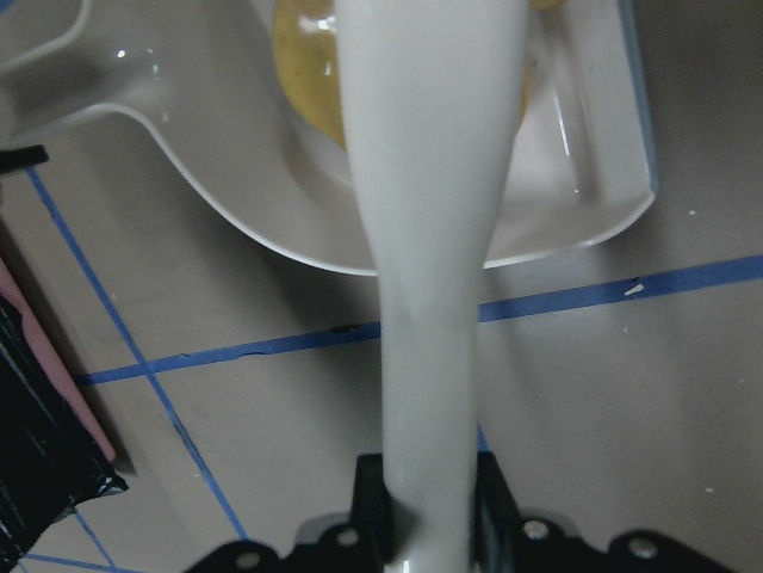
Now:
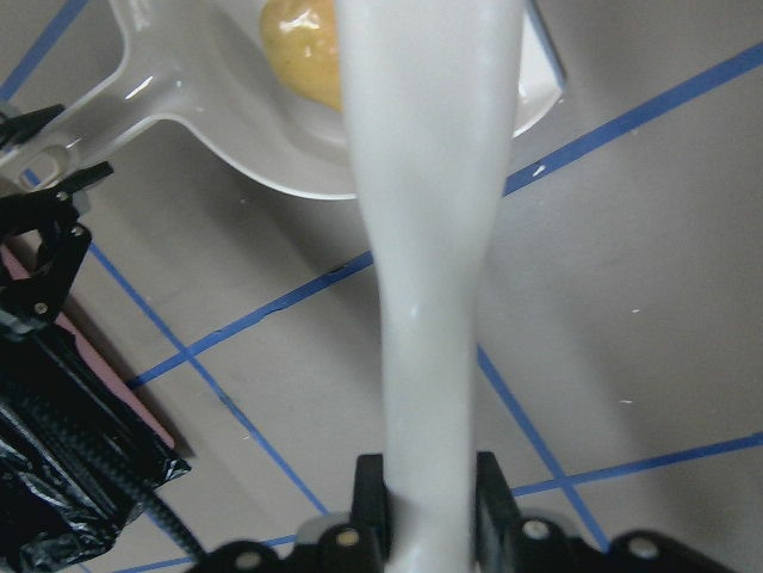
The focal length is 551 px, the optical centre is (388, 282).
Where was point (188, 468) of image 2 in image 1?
[125, 488]
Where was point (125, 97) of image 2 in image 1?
[106, 61]
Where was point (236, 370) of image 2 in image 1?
[198, 403]
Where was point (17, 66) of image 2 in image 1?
out of view
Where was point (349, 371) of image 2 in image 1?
[329, 444]
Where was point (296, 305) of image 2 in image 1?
[280, 354]
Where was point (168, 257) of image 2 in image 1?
[143, 257]
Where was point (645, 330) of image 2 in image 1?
[717, 512]
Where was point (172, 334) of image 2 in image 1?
[133, 343]
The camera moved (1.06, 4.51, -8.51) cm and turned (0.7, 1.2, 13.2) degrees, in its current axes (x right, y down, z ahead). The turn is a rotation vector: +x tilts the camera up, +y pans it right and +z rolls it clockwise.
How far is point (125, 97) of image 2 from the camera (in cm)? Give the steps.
In image 1: (106, 61)
Lens distortion: small
Without the rotation = (106, 61) rotated by (-0.7, -1.2, -13.2) degrees = (50, 138)
Disparity in x = 50 − 125 = -75 px
Pixels from centre = 50 − 388 = -338 px
Depth = (focal length × move right − pixels from centre × move ahead) / disparity = (551 × 1.06 − (-338) × (-8.51)) / (-75) = (584.06 − 2876.38) / (-75) = -2292.32 / (-75) = 30.6 cm
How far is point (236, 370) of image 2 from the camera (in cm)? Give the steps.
In image 1: (198, 403)
Lens distortion: small
Without the rotation = (198, 403) rotated by (-0.7, -1.2, -13.2) degrees = (218, 453)
Disparity in y = 453 − 370 = 83 px
Pixels from centre = 453 − 282 = 171 px
Depth = (focal length × move down − pixels from centre × move ahead) / disparity = (551 × 4.51 − 171 × (-8.51)) / 83 = (2485.01 − (-1455.21)) / 83 = 3940.22 / 83 = 47.5 cm
